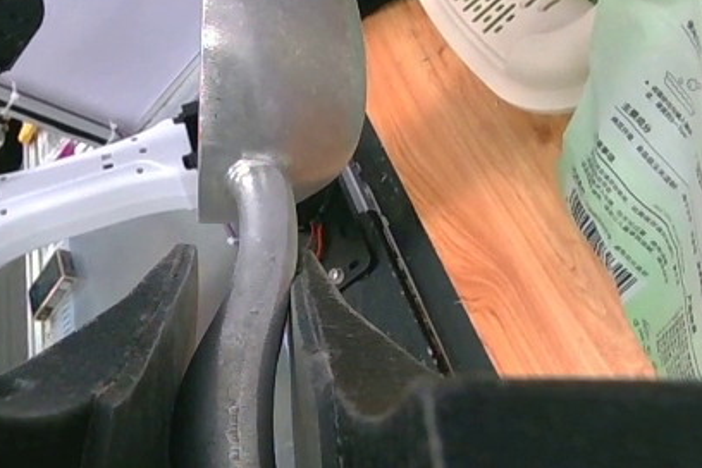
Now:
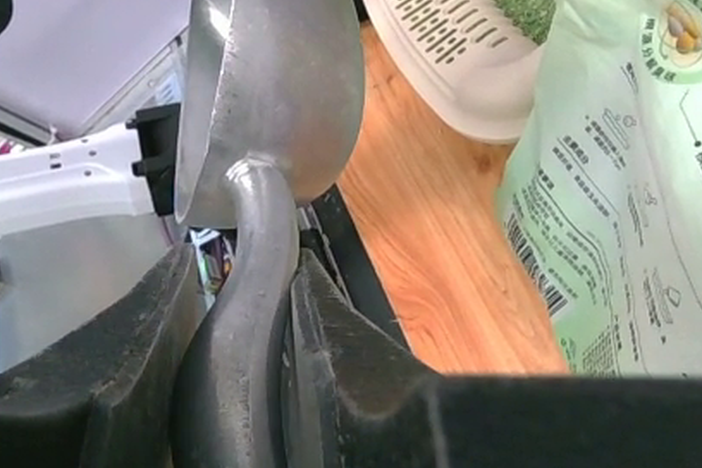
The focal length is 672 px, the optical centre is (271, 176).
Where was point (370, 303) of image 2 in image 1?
[433, 285]
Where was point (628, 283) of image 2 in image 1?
[701, 260]
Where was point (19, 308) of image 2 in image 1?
[94, 301]
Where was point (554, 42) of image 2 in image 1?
[607, 3]
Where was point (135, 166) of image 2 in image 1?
[185, 159]
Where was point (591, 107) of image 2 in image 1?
[650, 71]
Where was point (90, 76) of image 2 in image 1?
[144, 70]
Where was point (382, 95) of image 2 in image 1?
[434, 68]
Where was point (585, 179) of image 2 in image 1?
[649, 149]
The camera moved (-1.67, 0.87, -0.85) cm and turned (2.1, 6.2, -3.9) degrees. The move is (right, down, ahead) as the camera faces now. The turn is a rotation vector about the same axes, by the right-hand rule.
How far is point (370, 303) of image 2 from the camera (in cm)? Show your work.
Match in image 1: (433, 285)
Lens distortion: small
Corrected for the turn = (433, 285) rotated by (-2.1, -6.2, 3.9) degrees = (350, 316)
Parallax in x = 350 - 370 = -20 px
Pixels from centre = 350 - 271 = 79 px
Depth = (focal length × move right - pixels from centre × move ahead) / parallax = (672 × (-1.67) - 79 × (-0.85)) / (-20) = (-1122.24 - (-67.15)) / (-20) = -1055.09 / (-20) = 52.8 cm
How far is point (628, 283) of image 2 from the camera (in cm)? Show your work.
Match in image 1: (701, 260)
Lens distortion: small
Corrected for the turn = (701, 260) rotated by (-2.1, -6.2, 3.9) degrees = (600, 305)
Parallax in x = 600 - 628 = -28 px
Pixels from centre = 600 - 271 = 329 px
Depth = (focal length × move right - pixels from centre × move ahead) / parallax = (672 × (-1.67) - 329 × (-0.85)) / (-28) = (-1122.24 - (-279.65)) / (-28) = -842.59 / (-28) = 30.1 cm
